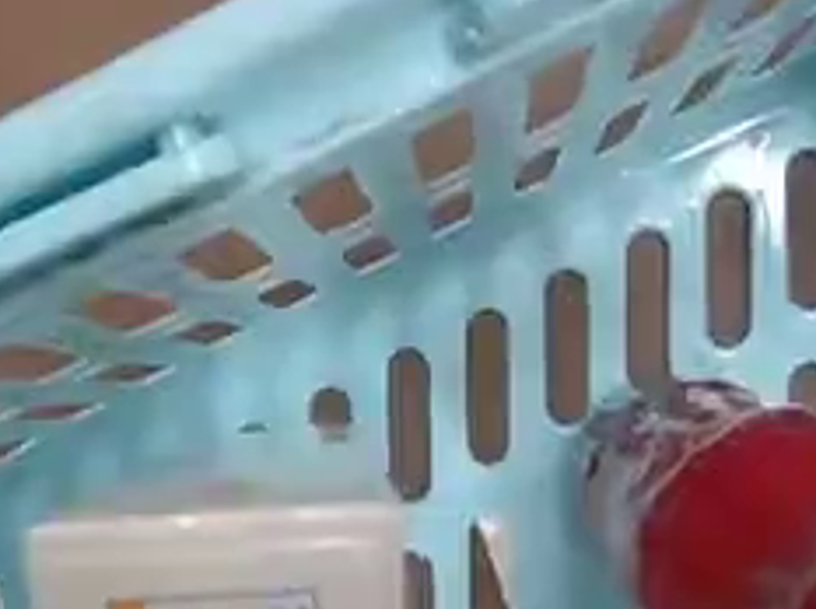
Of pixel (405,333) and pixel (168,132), pixel (168,132) is higher.
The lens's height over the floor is 34.5 cm.
